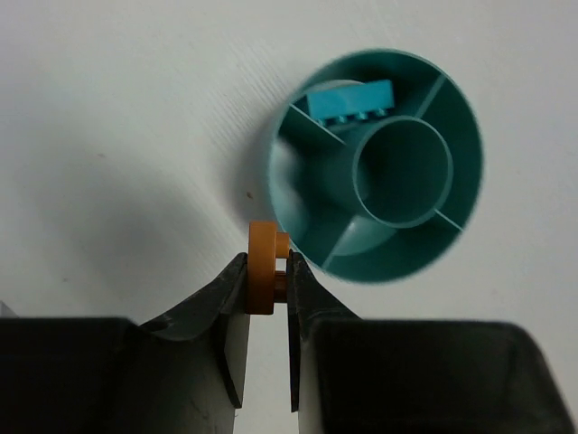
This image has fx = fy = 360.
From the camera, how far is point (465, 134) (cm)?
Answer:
24.1
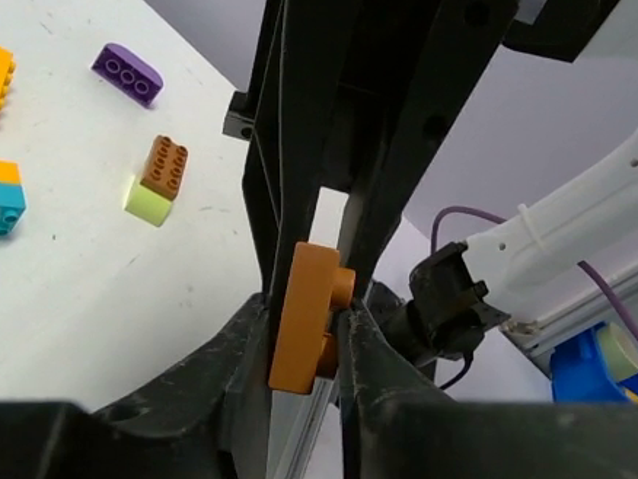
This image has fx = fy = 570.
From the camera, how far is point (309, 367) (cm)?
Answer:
12.3
